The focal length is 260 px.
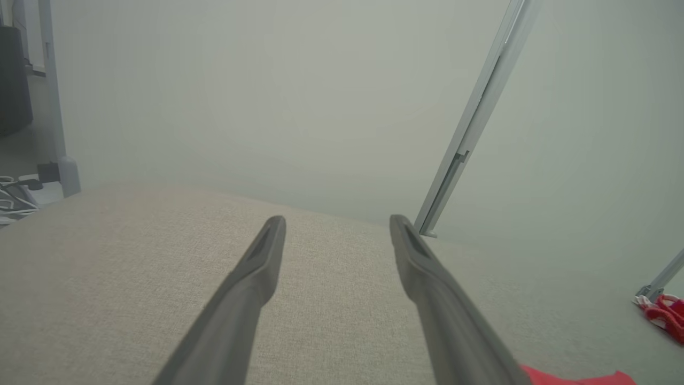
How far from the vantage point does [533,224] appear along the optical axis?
806 mm

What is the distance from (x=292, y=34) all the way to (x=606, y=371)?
736 mm

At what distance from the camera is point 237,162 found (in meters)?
0.677

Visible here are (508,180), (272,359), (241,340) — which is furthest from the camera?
(508,180)

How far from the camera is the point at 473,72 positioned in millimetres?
632

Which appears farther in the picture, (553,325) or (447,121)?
(447,121)

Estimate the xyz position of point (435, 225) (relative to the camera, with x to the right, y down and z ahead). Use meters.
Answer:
(0.294, 0.125, 0.818)

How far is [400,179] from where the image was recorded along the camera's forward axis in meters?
0.733

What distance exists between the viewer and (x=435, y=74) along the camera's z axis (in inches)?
24.69

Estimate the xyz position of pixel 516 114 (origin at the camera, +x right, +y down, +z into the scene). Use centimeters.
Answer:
(46.3, -18.5, 68.2)

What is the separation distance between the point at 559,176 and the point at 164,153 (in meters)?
1.075

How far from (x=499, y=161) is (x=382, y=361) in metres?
0.689

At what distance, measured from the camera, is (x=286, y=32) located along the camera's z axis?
57.0cm

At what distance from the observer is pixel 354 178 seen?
722mm

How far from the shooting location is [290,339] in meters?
0.222

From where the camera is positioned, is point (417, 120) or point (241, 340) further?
point (417, 120)

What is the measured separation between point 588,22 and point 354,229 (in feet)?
2.428

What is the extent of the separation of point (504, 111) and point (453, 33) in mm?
245

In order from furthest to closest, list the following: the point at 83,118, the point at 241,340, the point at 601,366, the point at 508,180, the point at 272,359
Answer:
the point at 508,180 → the point at 83,118 → the point at 601,366 → the point at 272,359 → the point at 241,340

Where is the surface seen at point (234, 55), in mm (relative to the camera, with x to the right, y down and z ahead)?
(-234, -287, 579)

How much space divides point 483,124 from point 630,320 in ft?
1.609

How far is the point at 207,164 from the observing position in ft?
2.206
